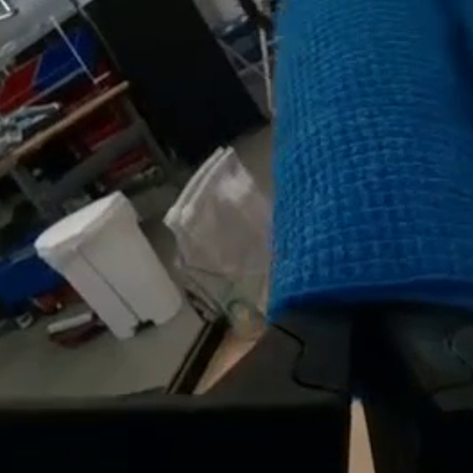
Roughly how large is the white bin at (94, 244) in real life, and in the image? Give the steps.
True size: about 59.3 cm
Edges: (75, 212), (137, 323)
Size in pixels = sqrt((137 - 75)^2 + (323 - 212)^2) = 127 px
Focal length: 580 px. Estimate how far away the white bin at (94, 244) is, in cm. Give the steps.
Depth = focal length * true size / size in pixels = 580 * 59.3 / 127 = 270.8 cm
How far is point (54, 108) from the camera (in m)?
4.050
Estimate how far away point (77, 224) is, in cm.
256.9
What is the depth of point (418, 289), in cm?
8.4
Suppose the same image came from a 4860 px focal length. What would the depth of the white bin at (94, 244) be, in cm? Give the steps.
Depth = focal length * true size / size in pixels = 4860 * 59.3 / 127 = 2269.3 cm
